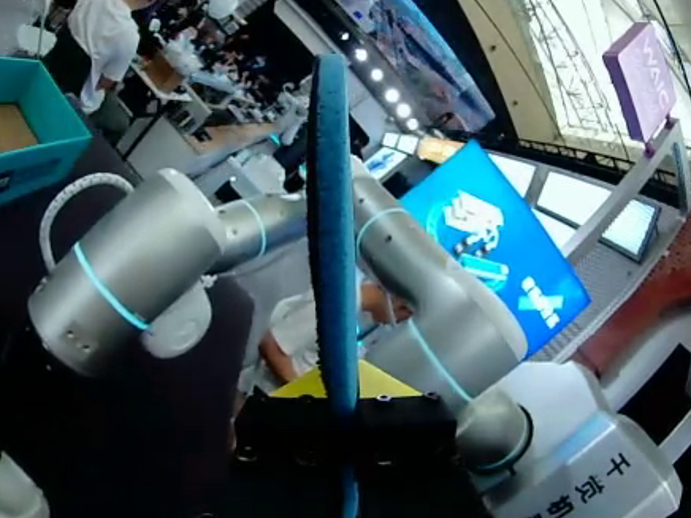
How far is point (522, 306) beyond point (100, 407) as seen from the camera? Round it. Tell me briefly. Roughly 1.1 metres.
Tell me if point (274, 322) is nearer to the camera than 0.6 metres. (Y/N) N
From where this photo was taken, how far away is point (584, 49)? Round it. Tell me briefly. It's about 3.2 metres away.
Check which of point (224, 70) and point (287, 0) is farther from the camera. Tell me briefly. Point (287, 0) lies farther out.
What is the depth value of point (550, 309)? Round it. Tell me briefly. Roughly 1.4 metres from the viewpoint.
